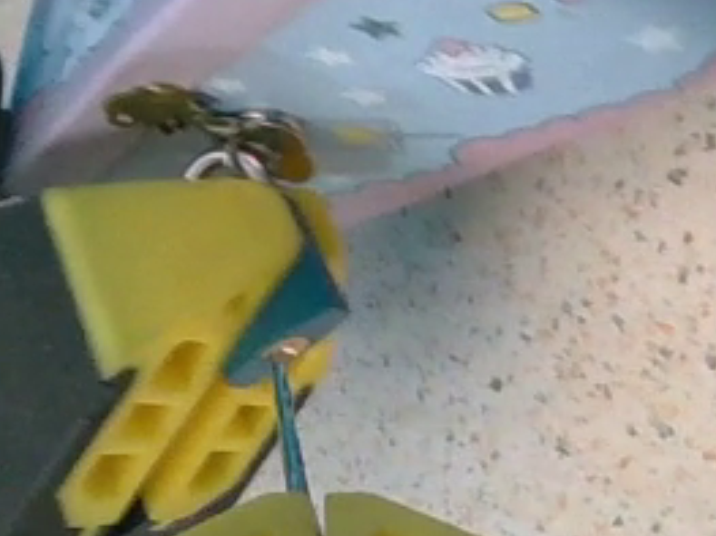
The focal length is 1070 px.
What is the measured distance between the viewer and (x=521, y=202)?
242mm

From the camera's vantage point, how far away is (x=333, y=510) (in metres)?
0.089

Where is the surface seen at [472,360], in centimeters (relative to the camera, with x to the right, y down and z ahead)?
(2.7, 2.2, 26.0)

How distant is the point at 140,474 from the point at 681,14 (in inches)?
4.43

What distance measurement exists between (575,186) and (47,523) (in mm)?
125

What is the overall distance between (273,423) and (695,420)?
0.256 feet

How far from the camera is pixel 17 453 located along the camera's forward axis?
16.8 cm

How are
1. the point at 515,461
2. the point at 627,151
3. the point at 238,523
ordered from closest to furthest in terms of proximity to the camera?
the point at 238,523 → the point at 627,151 → the point at 515,461

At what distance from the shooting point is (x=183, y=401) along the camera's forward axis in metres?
0.174

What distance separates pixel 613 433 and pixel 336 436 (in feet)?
0.364

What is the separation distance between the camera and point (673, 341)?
207 mm

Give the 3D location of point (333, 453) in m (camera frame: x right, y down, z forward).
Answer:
(-0.007, 0.053, 0.317)

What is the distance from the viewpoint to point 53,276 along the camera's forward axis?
168 millimetres

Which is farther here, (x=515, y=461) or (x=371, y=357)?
(x=371, y=357)

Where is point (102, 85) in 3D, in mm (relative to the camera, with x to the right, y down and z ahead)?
(-43, -31, 177)

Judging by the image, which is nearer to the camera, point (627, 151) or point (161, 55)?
point (161, 55)

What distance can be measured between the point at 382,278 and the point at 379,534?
0.207 m

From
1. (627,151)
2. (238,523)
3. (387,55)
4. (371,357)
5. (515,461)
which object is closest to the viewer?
(238,523)

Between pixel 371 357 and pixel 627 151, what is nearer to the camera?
pixel 627 151

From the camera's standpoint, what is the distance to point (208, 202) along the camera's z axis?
0.174 metres

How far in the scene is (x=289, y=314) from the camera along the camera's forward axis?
0.570 ft

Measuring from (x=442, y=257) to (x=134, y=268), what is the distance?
116 millimetres

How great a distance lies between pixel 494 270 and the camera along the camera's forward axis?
0.825 ft
